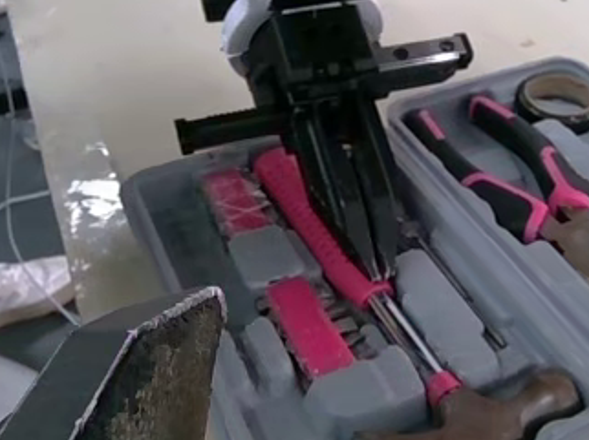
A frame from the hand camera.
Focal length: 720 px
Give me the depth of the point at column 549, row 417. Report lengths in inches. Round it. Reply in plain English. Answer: The point at column 549, row 417 lies at roughly 8 in from the camera.
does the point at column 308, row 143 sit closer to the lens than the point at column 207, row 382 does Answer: no
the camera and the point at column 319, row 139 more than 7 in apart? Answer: yes
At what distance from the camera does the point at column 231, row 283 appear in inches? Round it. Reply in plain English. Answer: The z-distance from the camera to the point at column 231, row 283 is 11 in.
